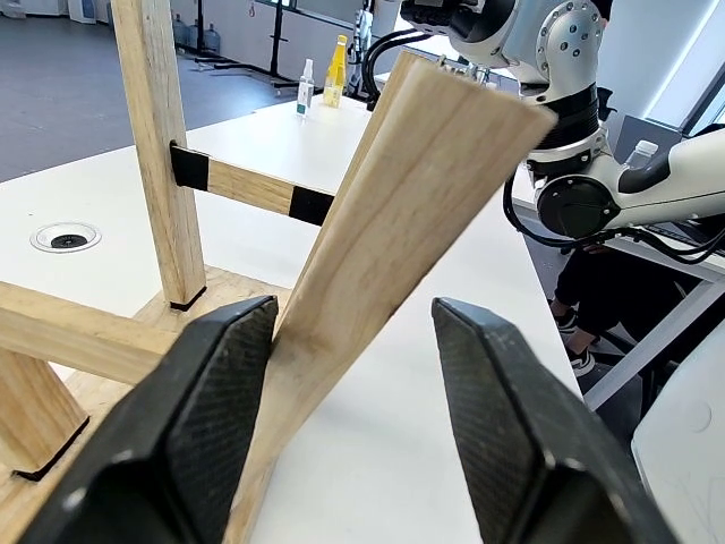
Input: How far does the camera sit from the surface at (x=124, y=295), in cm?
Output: About 31.4 centimeters.
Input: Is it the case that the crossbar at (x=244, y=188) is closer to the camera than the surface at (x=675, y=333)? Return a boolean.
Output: True
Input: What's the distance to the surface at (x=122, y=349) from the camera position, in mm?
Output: About 112 millimeters.
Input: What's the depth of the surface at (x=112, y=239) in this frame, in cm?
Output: About 37.0 centimeters.
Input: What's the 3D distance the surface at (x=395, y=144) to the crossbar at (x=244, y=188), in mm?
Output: About 178 millimeters.
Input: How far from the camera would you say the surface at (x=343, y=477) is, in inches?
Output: About 9.3 inches.
